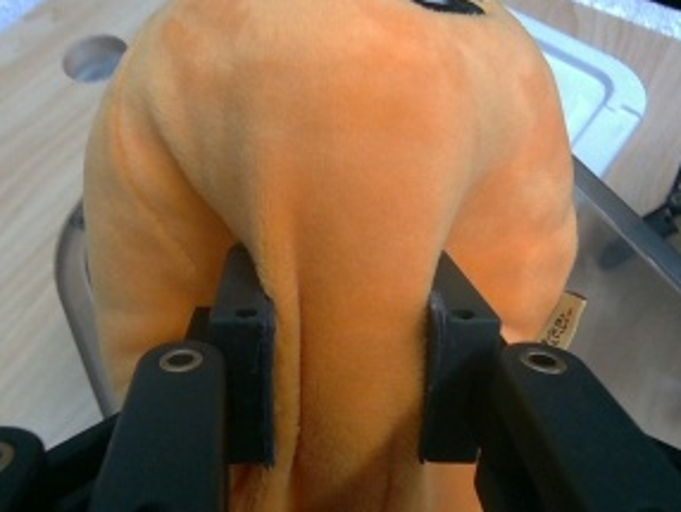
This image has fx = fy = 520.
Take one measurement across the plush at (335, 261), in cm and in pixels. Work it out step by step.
Actual size ≈ 11.3 cm
Opposite edges: (89, 261), (570, 261)
Size in the image = 570 − 89 = 481 px
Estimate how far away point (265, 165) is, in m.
0.082
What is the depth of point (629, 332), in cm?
27.4
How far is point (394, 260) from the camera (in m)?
0.082
